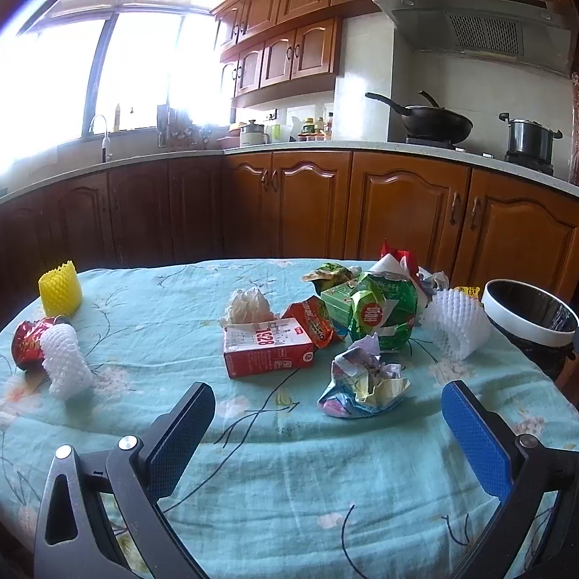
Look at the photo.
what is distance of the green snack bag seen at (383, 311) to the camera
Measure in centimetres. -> 32.3cm
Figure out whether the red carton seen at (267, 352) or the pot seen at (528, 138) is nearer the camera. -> the red carton
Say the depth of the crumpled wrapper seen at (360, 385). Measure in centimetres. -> 22.4cm
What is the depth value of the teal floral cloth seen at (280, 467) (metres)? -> 0.184m
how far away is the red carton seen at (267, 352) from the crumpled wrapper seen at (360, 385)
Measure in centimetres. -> 10.1cm
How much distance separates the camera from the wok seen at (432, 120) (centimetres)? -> 89.1cm
